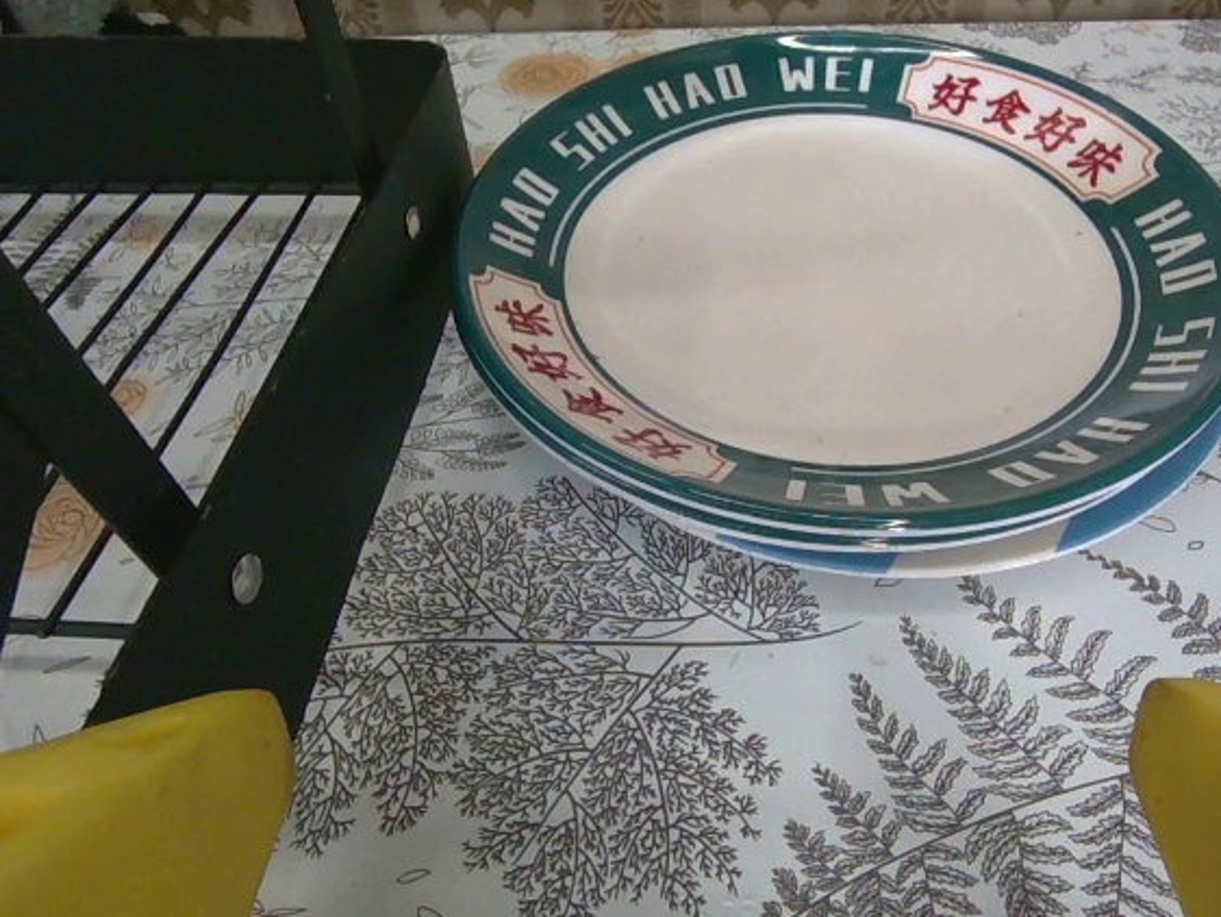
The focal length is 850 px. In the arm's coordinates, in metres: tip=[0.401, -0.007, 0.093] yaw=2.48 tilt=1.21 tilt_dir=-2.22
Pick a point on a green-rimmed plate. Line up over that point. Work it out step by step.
Green-rimmed plate: pixel (817, 279)
Where the gripper would land: (721, 910)
Gap right in the picture ~ 0.031 m
Gap up in the picture ~ 0.148 m
Picture right, in the arm's axes = (cos(yaw), sin(yaw)) = (cos(2.48), sin(2.48)) = (-0.789, 0.614)
Picture up, in the arm's axes = (-sin(yaw), cos(yaw)) = (-0.614, -0.789)
Move = gap right * picture right + gap up * picture up = 0.031 * (-0.789, 0.614) + 0.148 * (-0.614, -0.789) = (-0.115, -0.098) m
Goal = tip + move = (0.401, -0.007) + (-0.115, -0.098) = (0.286, -0.105) m
Distance to move = sqrt((-0.115)**2 + (-0.098)**2) = 0.151 m
Lined up before the move (within 0.02 m)? 0.151 >= 0.02, so no
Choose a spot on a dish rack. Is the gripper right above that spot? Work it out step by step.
Dish rack: pixel (268, 131)
Where the gripper would land: (721, 910)
Gap right in the picture ~ -0.127 m
Gap up in the picture ~ 0.193 m
Picture right, in the arm's axes = (cos(yaw), sin(yaw)) = (cos(2.48), sin(2.48)) = (-0.789, 0.614)
Picture up, in the arm's axes = (-sin(yaw), cos(yaw)) = (-0.614, -0.789)
Move = gap right * picture right + gap up * picture up = -0.127 * (-0.789, 0.614) + 0.193 * (-0.614, -0.789) = (-0.018, -0.230) m
Goal = tip + move = (0.401, -0.007) + (-0.018, -0.230) = (0.383, -0.237) m
Distance to move = sqrt((-0.018)**2 + (-0.230)**2) = 0.231 m
Lined up (within 0.02 m)? 0.231 >= 0.02, so no
